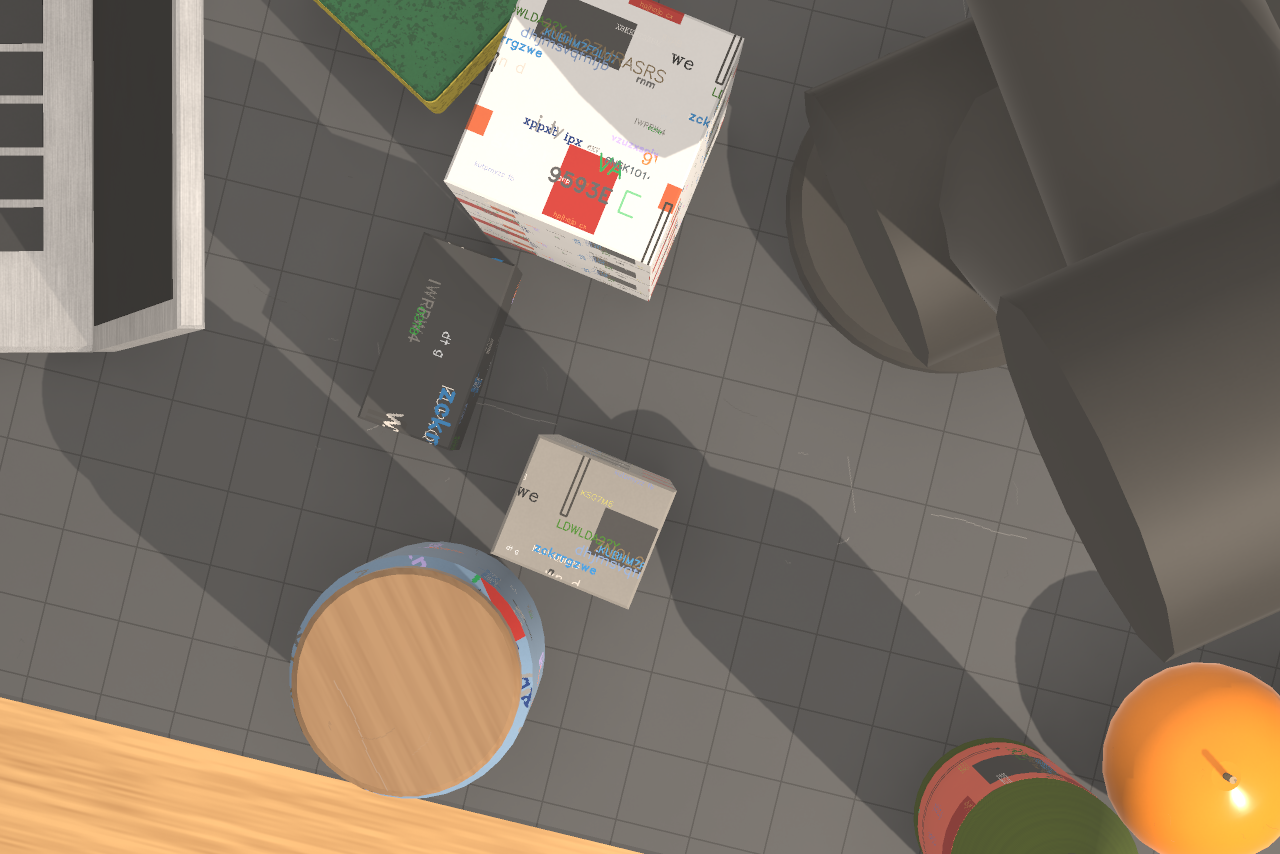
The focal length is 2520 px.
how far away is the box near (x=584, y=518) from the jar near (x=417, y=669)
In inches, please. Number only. 3.7
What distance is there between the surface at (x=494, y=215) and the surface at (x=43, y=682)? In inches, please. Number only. 10.7
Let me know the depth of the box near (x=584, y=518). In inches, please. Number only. 29.4
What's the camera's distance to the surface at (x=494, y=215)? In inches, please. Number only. 31.6
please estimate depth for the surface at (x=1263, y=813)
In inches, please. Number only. 34.3
